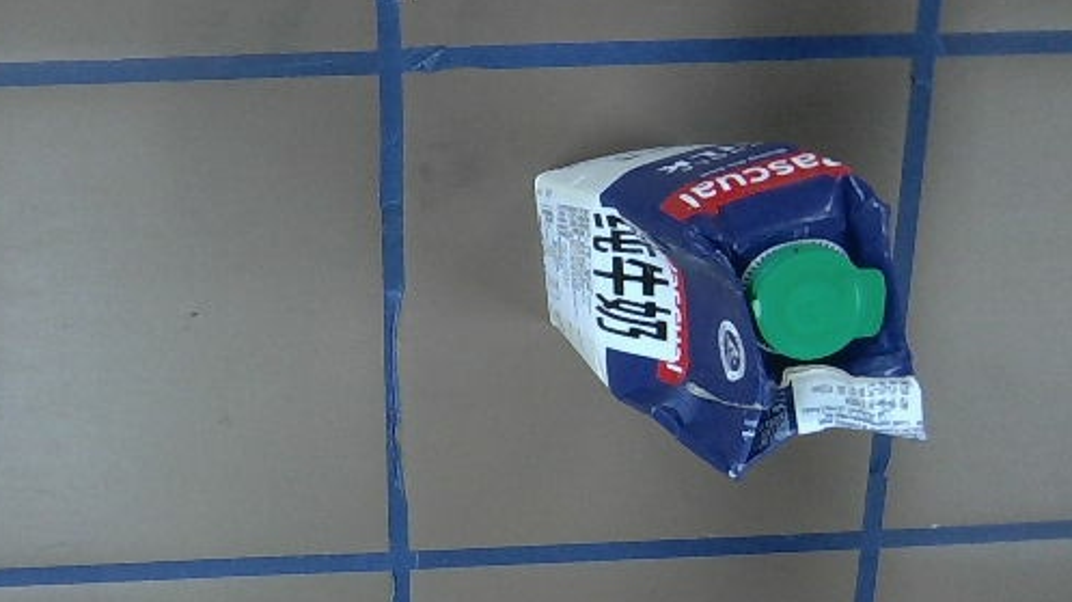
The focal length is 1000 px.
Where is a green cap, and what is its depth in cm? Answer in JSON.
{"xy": [818, 303], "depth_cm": 27.5}
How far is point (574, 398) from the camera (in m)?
0.48
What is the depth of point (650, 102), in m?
0.45
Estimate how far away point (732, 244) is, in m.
0.28
